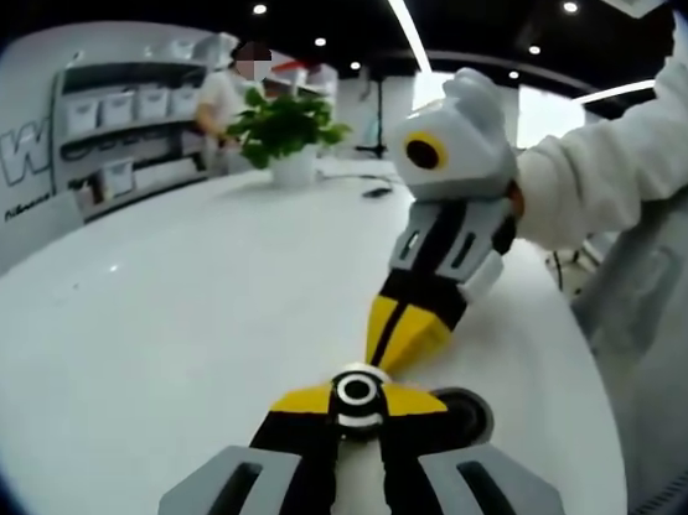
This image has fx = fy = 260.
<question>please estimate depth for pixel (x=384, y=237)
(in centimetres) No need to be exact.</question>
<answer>37 centimeters.</answer>
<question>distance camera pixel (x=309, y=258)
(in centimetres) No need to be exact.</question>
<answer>31 centimeters.</answer>
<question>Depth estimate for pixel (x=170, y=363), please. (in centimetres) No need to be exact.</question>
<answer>15 centimeters.</answer>
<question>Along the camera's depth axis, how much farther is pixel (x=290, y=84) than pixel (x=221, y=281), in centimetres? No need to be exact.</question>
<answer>263 centimeters.</answer>
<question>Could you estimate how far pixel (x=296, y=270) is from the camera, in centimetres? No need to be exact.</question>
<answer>28 centimeters.</answer>
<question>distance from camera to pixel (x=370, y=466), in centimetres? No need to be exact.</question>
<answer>10 centimeters.</answer>
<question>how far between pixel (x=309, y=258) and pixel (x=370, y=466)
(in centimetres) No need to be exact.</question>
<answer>24 centimeters.</answer>
